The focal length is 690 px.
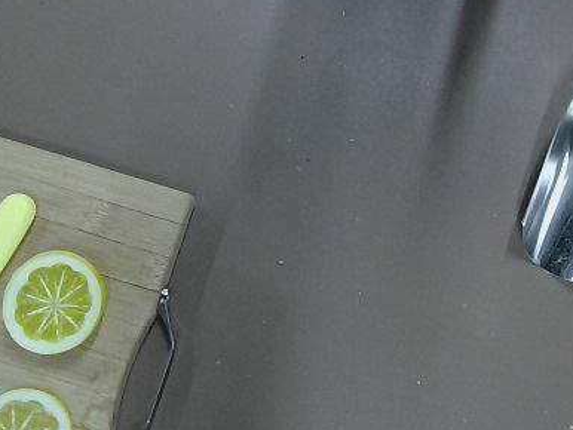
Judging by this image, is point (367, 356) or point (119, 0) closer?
point (367, 356)

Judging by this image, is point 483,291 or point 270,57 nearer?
point 483,291

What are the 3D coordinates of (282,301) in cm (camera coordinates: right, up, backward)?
(-0.2, -5.6, -45.1)

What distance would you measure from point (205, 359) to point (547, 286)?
0.228 meters

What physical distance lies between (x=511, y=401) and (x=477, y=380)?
0.025 meters

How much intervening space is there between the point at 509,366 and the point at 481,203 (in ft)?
0.357

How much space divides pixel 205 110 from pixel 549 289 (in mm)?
261

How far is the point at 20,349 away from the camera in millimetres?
436

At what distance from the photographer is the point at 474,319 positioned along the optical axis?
0.444m

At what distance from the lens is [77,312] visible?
0.422 meters

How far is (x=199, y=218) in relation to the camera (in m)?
0.461

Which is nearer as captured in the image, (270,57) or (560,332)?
(560,332)

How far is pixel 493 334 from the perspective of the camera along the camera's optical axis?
44.2 centimetres

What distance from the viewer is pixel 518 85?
1.528ft

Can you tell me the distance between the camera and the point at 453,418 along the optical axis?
436mm

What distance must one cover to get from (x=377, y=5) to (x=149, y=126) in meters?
0.180

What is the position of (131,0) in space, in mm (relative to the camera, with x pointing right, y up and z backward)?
(-108, 150, -487)

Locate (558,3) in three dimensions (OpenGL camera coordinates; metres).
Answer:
(0.195, 0.152, -0.473)

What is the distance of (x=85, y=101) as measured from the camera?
1.564 ft

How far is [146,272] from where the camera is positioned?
440 mm

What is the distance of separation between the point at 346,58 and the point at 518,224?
16.4cm
